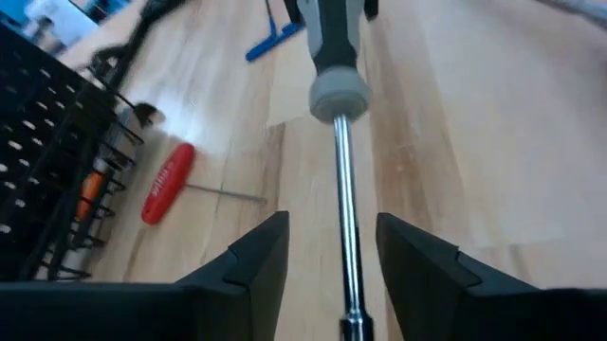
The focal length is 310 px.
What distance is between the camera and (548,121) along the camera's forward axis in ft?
0.49

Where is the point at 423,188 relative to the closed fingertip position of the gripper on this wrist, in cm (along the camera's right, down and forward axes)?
(5.2, -1.1, 5.4)

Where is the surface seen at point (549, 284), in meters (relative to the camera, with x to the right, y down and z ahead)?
(0.095, 0.044, 0.119)

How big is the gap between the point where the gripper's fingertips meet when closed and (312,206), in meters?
0.08

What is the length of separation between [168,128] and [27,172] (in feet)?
0.45

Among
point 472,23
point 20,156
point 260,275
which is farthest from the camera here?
point 20,156

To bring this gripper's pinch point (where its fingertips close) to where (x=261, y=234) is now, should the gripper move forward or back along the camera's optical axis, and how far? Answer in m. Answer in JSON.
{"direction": "back", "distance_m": 0.025}

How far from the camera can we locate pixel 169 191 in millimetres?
262

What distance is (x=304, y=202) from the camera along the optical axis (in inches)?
7.80

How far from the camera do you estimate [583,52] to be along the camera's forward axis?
0.16 metres

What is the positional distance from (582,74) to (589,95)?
0.01 m

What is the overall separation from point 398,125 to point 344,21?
0.09 metres

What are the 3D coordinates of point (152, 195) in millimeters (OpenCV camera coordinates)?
(-133, 19, 263)

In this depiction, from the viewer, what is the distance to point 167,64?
0.44m

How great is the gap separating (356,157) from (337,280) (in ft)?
0.25

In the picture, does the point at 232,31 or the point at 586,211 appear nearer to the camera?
the point at 586,211

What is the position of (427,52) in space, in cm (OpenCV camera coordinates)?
(8.2, -8.3, 20.9)

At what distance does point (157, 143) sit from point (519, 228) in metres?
0.33

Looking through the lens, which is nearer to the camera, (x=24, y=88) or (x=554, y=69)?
(x=554, y=69)

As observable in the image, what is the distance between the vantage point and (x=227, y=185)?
24.5 centimetres

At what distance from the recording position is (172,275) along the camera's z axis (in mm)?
226

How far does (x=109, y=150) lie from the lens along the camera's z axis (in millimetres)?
282

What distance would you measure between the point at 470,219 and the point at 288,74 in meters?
0.20

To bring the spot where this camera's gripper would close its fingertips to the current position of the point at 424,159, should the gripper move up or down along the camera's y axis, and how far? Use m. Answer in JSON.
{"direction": "up", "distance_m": 0.027}

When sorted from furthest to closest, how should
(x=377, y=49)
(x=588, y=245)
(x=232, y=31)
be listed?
(x=232, y=31) > (x=377, y=49) > (x=588, y=245)

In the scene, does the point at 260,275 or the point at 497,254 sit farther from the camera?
the point at 497,254

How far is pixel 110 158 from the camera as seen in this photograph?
0.934ft
